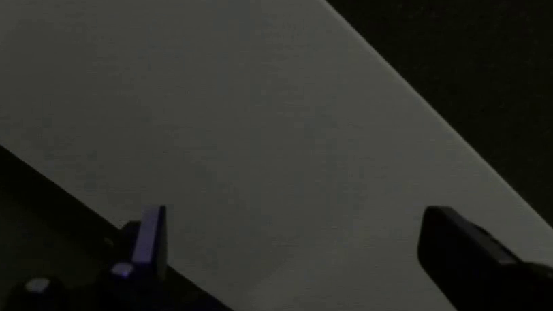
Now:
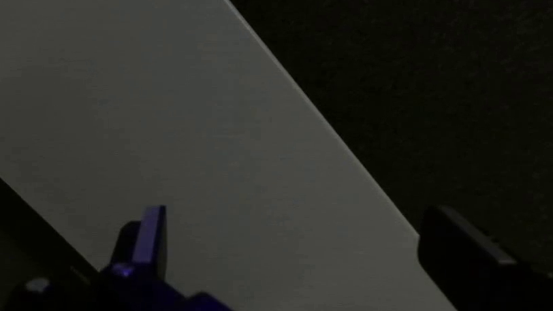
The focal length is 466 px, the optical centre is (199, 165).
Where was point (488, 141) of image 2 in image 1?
[508, 52]
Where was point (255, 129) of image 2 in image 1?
[283, 59]
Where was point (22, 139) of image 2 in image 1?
[29, 109]
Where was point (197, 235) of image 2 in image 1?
[233, 185]
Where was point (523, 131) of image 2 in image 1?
[544, 35]
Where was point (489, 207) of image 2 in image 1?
[514, 120]
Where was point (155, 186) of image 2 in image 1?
[181, 139]
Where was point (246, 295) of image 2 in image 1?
[294, 241]
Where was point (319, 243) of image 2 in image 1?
[366, 175]
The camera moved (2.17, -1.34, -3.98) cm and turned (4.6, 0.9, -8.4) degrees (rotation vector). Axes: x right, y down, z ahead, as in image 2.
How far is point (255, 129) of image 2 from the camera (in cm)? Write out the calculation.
Same point in image 1: (283, 59)
Lens distortion: small
Without the rotation = (283, 59) rotated by (-4.6, -0.9, 8.4) degrees = (286, 110)
Shift in x = 286 − 255 = 31 px
Pixels from centre = 286 − 199 = 87 px
Depth = (focal length × move right − pixels from centre × move ahead) ÷ shift = (466 × 2.17 − 87 × (-3.98)) ÷ 31 = (1011.22 − (-346.26)) ÷ 31 = 1357.48 ÷ 31 = 43.8 cm
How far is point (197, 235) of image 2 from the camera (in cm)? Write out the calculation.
Same point in image 1: (233, 185)
Lens distortion: small
Without the rotation = (233, 185) rotated by (-4.6, -0.9, 8.4) degrees = (220, 227)
Shift in x = 220 − 197 = 23 px
Pixels from centre = 220 − 199 = 21 px
Depth = (focal length × move right − pixels from centre × move ahead) ÷ shift = (466 × 2.17 − 21 × (-3.98)) ÷ 23 = (1011.22 − (-83.58)) ÷ 23 = 1094.8 ÷ 23 = 47.6 cm
